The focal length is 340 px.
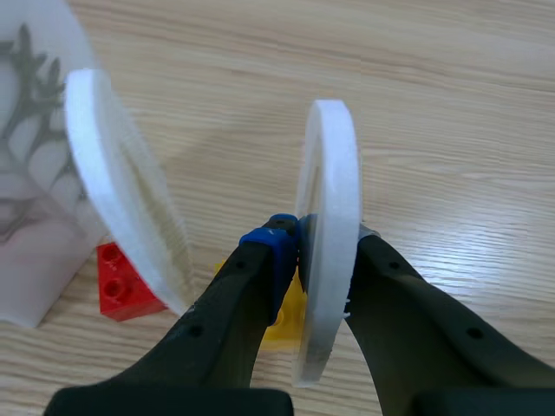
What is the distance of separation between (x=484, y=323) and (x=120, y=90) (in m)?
0.24

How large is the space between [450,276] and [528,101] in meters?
0.17

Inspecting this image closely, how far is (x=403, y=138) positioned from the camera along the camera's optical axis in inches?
8.97

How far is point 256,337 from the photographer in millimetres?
117

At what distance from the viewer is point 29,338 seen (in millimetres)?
149

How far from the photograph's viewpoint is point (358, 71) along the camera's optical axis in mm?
256

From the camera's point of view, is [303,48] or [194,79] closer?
[194,79]

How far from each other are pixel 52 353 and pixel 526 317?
0.755ft

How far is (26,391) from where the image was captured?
14.0 centimetres

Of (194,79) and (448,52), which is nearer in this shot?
(194,79)

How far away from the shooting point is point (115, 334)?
0.15 meters

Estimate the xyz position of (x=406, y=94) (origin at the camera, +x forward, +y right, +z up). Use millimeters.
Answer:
(249, 93, 89)

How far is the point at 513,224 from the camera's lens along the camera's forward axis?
203mm

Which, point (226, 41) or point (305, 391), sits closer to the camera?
point (305, 391)

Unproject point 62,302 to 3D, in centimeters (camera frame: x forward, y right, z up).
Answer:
(15.8, -10.2, -4.1)

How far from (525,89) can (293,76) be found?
0.610ft

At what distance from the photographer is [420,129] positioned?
23.3 cm

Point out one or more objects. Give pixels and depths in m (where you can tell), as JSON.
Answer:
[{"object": "yellow brick", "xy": [282, 320]}, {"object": "white round disc", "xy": [329, 165], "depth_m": 0.085}, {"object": "red brick", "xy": [122, 282], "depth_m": 0.142}, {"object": "grey leaf", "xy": [30, 165]}]
